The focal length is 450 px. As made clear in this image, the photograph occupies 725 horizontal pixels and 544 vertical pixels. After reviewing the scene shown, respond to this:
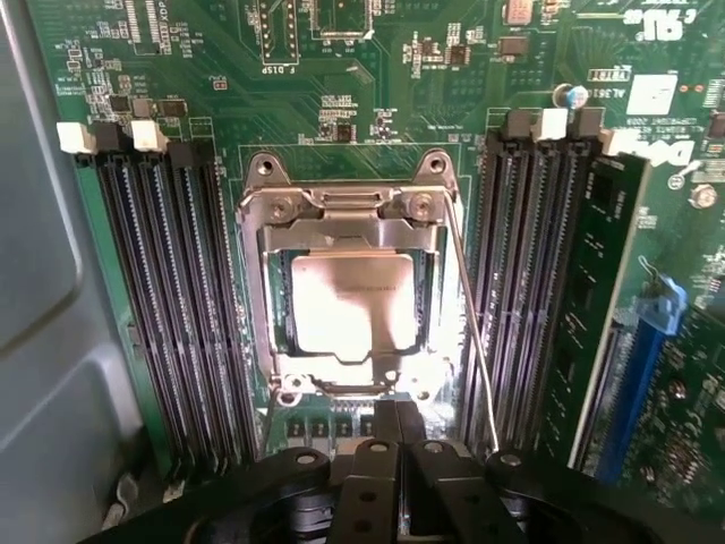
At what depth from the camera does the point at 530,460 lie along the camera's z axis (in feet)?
0.327

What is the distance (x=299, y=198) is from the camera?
146 millimetres

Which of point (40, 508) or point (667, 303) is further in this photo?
point (667, 303)

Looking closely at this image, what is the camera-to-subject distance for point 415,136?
0.143m

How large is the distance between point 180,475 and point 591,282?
0.182m

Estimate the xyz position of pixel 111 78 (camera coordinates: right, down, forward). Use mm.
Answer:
(-77, -61, 135)

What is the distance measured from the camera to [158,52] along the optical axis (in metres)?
0.132

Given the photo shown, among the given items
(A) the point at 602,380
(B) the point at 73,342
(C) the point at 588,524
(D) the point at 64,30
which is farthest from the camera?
(A) the point at 602,380

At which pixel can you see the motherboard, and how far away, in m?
[340,102], 0.139 m

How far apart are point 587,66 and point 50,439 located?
204 millimetres

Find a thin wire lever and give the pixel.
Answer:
(474, 329)

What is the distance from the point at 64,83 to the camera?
5.32 inches

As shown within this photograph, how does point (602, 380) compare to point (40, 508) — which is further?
point (602, 380)

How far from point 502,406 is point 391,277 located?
80 millimetres

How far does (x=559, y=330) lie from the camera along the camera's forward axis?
168 mm

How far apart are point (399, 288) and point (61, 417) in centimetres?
12.1

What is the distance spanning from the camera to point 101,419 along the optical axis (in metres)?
0.171

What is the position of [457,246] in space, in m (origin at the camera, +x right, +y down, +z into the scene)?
(0.033, -0.011, 0.157)

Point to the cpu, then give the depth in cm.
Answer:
(349,300), 15.9 cm

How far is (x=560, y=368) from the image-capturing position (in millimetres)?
167
